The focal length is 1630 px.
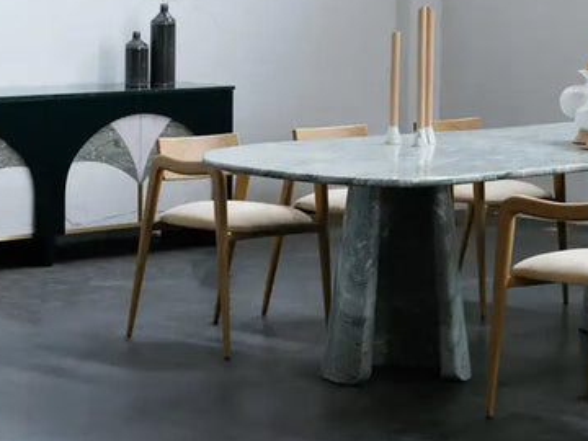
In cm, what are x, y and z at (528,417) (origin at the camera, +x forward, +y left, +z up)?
(492, -70, -59)

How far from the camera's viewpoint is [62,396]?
205 inches

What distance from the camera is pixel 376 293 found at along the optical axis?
214 inches

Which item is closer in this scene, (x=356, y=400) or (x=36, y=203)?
(x=356, y=400)

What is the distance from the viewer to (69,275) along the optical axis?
24.1 feet

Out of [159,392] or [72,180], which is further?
[72,180]

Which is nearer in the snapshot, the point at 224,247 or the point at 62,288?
the point at 224,247

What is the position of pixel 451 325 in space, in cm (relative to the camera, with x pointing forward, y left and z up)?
(539, -52, -35)

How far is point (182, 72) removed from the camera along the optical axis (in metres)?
8.61

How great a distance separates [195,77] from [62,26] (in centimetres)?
87

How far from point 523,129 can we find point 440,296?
1326 millimetres

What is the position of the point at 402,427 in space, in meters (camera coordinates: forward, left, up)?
(4.82, -0.32, -0.60)

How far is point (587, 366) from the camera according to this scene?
5556 mm

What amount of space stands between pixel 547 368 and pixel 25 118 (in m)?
2.92

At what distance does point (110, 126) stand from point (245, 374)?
8.38 feet

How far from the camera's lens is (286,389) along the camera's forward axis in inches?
208

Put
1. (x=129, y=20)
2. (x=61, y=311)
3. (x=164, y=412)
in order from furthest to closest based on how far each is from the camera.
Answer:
(x=129, y=20) → (x=61, y=311) → (x=164, y=412)

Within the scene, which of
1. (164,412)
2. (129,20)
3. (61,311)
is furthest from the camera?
(129,20)

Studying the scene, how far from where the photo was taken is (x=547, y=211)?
187 inches

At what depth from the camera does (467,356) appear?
5.41m

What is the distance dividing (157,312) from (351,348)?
1415 mm

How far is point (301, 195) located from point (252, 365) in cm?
388

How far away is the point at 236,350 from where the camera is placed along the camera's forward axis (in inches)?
230
